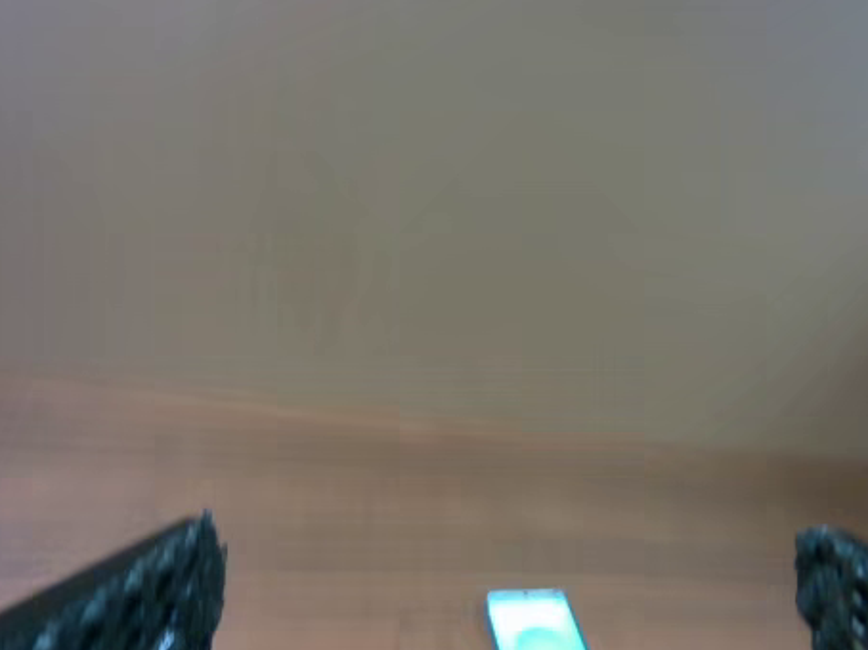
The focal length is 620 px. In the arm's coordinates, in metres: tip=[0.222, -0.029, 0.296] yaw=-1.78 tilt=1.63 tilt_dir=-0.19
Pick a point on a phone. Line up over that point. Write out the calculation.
Phone: pixel (542, 647)
Where the gripper would land: below the image
Error right in the image ≈ 0.095 m
Error up in the image ≈ 0.258 m
Image right, in the arm's axes = (cos(yaw), sin(yaw)) = (cos(-1.78), sin(-1.78)) = (-0.208, -0.978)
Image up, in the arm's axes = (-sin(yaw), cos(yaw)) = (0.978, -0.208)
Move = error right * image right + error up * image up = 0.095 * (-0.208, -0.978) + 0.258 * (0.978, -0.208) = (0.233, -0.147) m
Target = tip + move = (0.222, -0.029) + (0.233, -0.147) = (0.455, -0.176) m
Length of the move = sqrt(0.233^2 + (-0.147)^2) = 0.275 m
Already lined up (within 0.02 m)? 0.275 >= 0.02, so no
